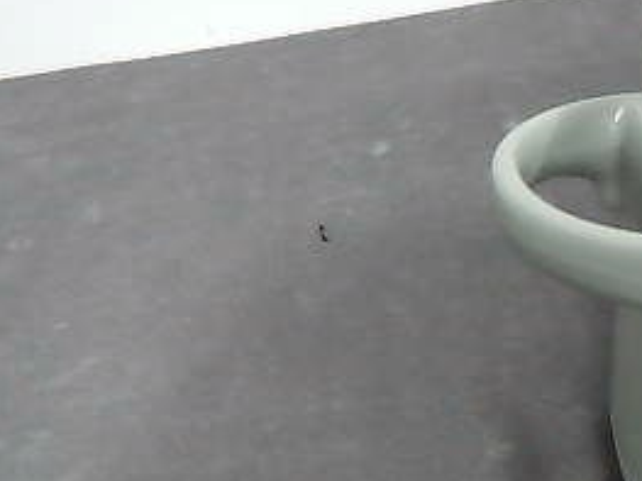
> What is the distance between the camera and the point at (416, 267)? (Unit: metres) Leave out the unit.
0.447
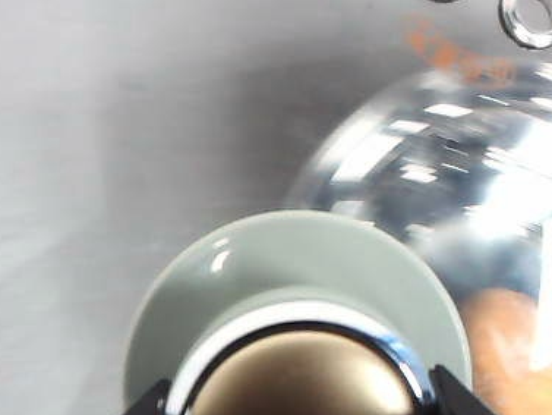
> What is the distance between the camera and the point at (81, 203)? (Unit: metres) Leave out the unit.
0.487
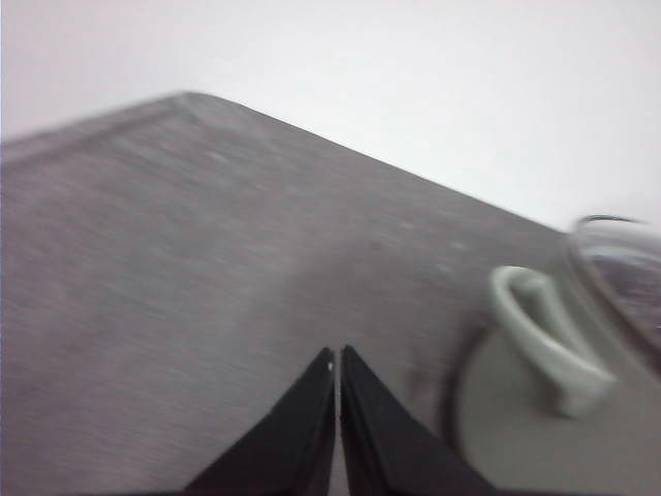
> What is the distance between the camera and the point at (235, 259)? (Unit: metres) Leave out the unit.
0.390
